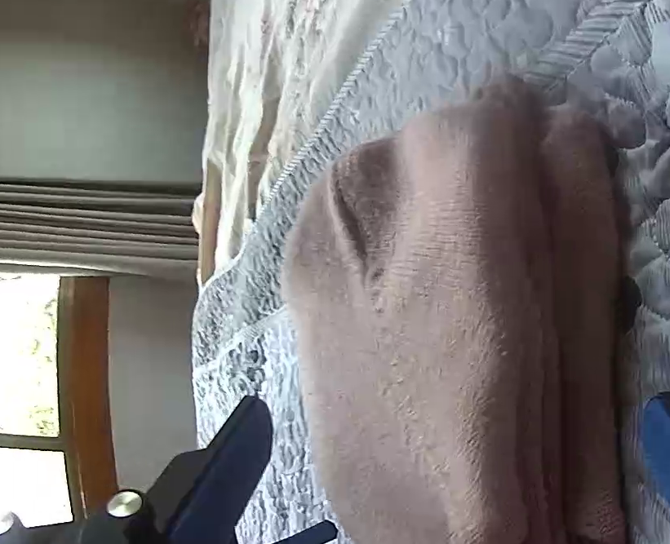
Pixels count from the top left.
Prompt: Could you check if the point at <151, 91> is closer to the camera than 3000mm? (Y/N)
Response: Y

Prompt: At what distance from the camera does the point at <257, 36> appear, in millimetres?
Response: 848mm.

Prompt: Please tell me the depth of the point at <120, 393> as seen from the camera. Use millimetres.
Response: Around 1602mm.

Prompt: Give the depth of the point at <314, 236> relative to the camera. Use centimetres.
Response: Roughly 25.9cm.

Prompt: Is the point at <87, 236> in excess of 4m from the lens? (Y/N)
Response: N

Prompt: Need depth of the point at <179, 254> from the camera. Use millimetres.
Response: Somewhere near 1630mm.

